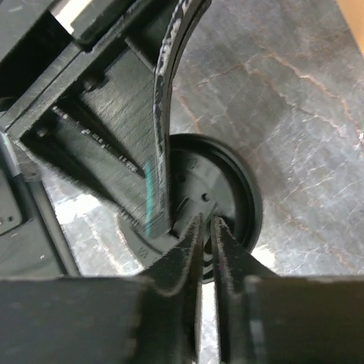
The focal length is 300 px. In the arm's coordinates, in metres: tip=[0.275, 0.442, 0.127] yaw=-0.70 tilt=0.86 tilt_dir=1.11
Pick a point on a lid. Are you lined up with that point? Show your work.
Lid: at (224, 193)
Spot straight below the gripper: (208, 224)
Error right in the image ≈ 0.008 m
Error up in the image ≈ 0.015 m
Image right, in the arm's axes = (cos(yaw), sin(yaw)) = (cos(-0.70), sin(-0.70)) = (0.765, -0.644)
Image up, in the arm's axes = (-sin(yaw), cos(yaw)) = (0.644, 0.765)
Move = error right × image right + error up × image up = 0.008 × (0.765, -0.644) + 0.015 × (0.644, 0.765) = (0.016, 0.006) m
Goal = tip + move = (0.275, 0.442) + (0.016, 0.006) = (0.291, 0.448) m
Distance to move = √(0.016² + 0.006²) = 0.017 m
Lined up (within 0.02 m)? 0.017 < 0.02, so yes
